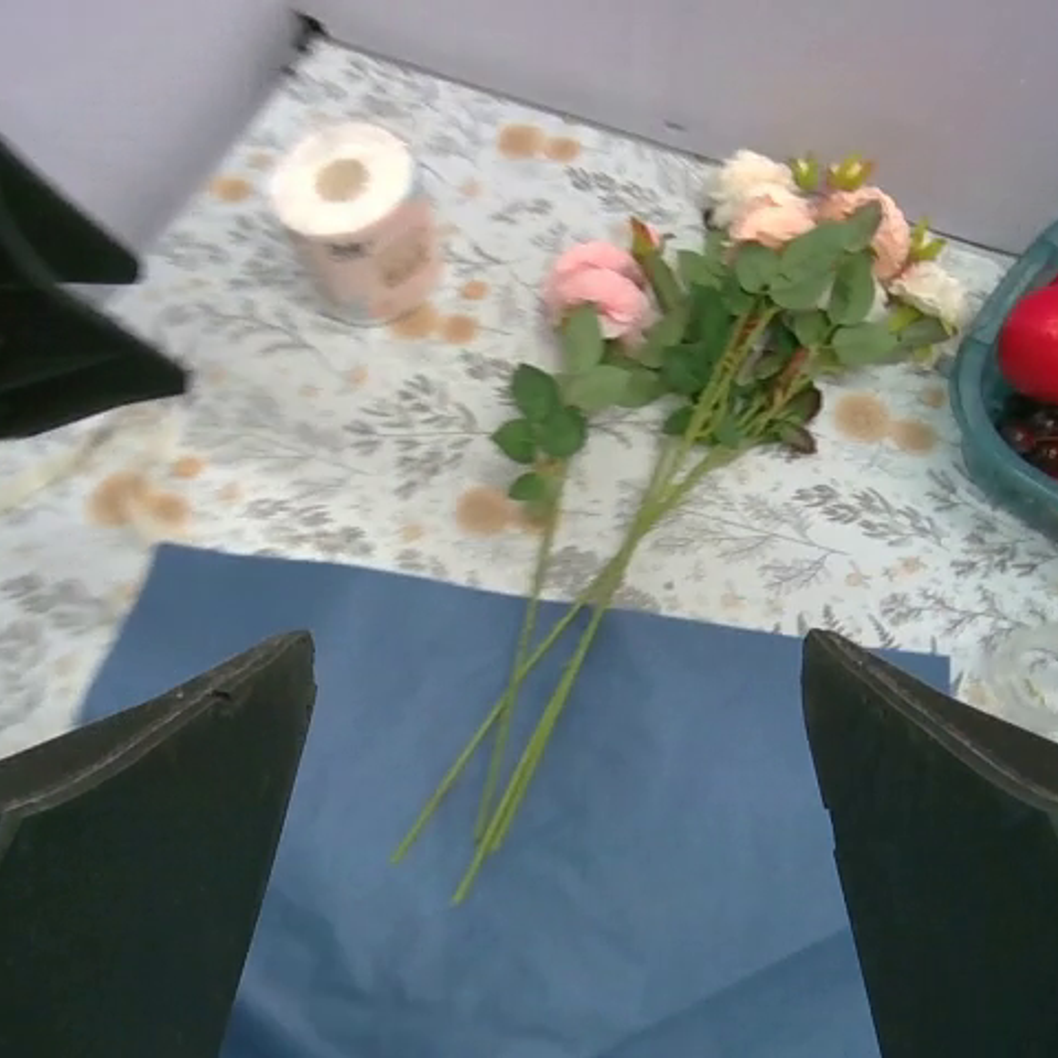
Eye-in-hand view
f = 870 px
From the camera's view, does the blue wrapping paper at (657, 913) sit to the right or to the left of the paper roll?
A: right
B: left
A

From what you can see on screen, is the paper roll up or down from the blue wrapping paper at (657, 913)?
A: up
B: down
A

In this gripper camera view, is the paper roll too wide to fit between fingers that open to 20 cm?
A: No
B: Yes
A

